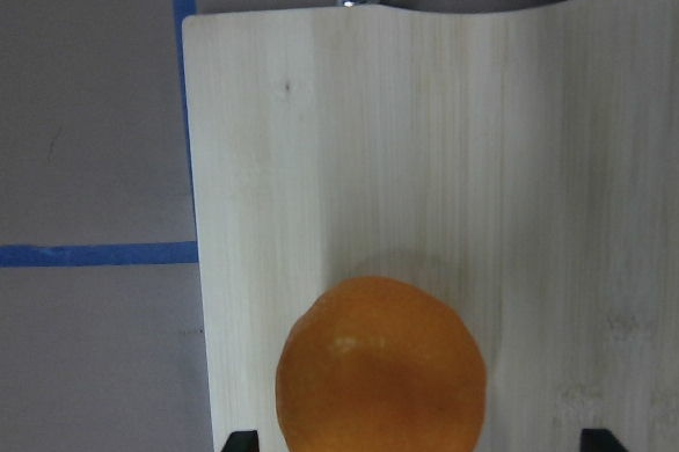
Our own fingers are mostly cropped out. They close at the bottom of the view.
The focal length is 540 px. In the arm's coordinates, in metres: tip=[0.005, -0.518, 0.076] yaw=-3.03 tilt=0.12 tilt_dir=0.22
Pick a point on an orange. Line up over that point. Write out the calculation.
Orange: pixel (382, 372)
Going straight down, the gripper lands at: (415, 443)
Offset right in the picture ≈ -0.010 m
Offset up in the picture ≈ 0.021 m
Picture right, in the arm's axes = (cos(yaw), sin(yaw)) = (cos(-3.03), sin(-3.03)) = (-0.994, -0.111)
Picture up, in the arm's axes = (-sin(yaw), cos(yaw)) = (0.111, -0.994)
Move = offset right × picture right + offset up × picture up = -0.010 × (-0.994, -0.111) + 0.021 × (0.111, -0.994) = (0.012, -0.020) m
Goal = tip + move = (0.005, -0.518) + (0.012, -0.020) = (0.017, -0.538) m
Length of the move = √(0.012² + (-0.020)²) = 0.023 m
Already lined up (within 0.02 m)? 0.023 ≥ 0.02, so no
